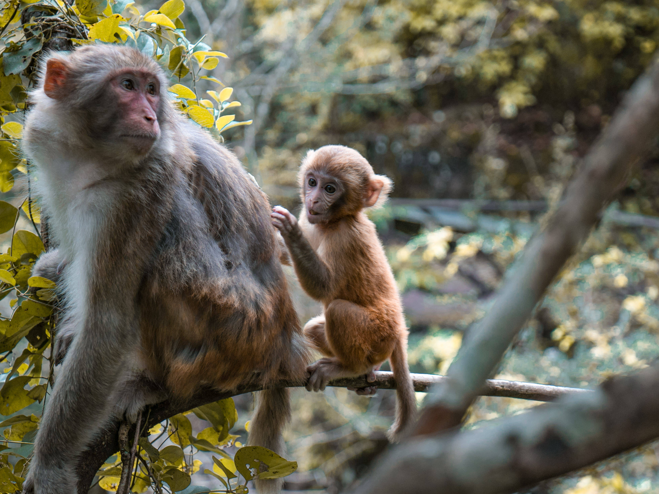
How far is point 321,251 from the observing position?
366 cm

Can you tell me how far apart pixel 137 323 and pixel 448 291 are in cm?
766

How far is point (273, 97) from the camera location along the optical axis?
10180 mm

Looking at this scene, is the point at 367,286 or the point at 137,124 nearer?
the point at 137,124

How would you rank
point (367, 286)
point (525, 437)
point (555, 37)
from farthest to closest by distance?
1. point (555, 37)
2. point (367, 286)
3. point (525, 437)

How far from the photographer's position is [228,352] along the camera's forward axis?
2.87 m

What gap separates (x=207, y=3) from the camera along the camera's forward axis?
10.1 m

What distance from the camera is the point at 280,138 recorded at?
10.6 meters

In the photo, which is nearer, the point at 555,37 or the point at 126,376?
the point at 126,376

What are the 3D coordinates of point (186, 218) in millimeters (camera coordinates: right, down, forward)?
(-660, -132, 2827)

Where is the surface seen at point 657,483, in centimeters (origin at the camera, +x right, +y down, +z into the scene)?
(335, 242, 635)

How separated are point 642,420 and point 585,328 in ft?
24.1

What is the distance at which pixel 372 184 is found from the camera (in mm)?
3852

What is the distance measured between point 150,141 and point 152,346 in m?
0.93

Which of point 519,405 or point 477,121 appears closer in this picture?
point 519,405

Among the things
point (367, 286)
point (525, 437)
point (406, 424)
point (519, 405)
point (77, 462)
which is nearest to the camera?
point (525, 437)

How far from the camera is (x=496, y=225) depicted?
9905mm

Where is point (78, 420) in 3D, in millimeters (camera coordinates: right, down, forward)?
(-1062, 735, 2582)

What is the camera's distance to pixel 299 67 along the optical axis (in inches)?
367

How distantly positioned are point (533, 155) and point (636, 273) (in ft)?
11.0

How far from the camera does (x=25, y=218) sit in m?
3.90

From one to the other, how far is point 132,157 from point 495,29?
9290 millimetres

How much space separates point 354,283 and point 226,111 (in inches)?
178
